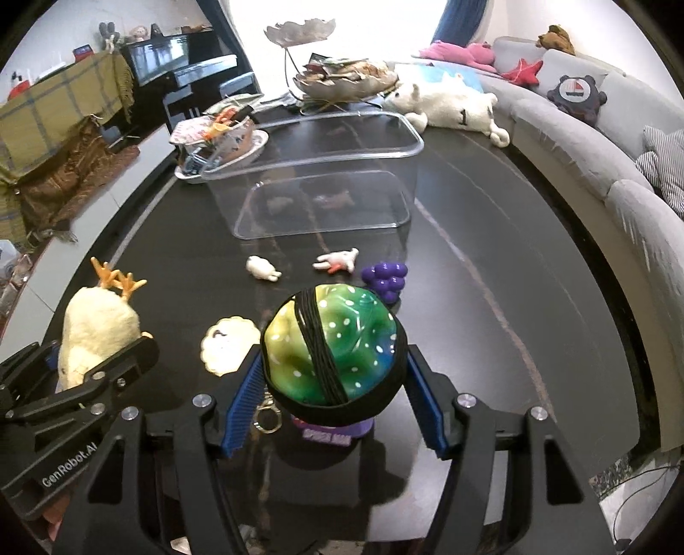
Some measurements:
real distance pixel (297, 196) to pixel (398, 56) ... 92.2 inches.
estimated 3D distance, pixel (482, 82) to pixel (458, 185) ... 58.0 inches.
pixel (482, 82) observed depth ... 42.1 inches.
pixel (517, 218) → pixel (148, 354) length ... 16.0 inches.
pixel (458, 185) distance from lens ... 13.2 inches.
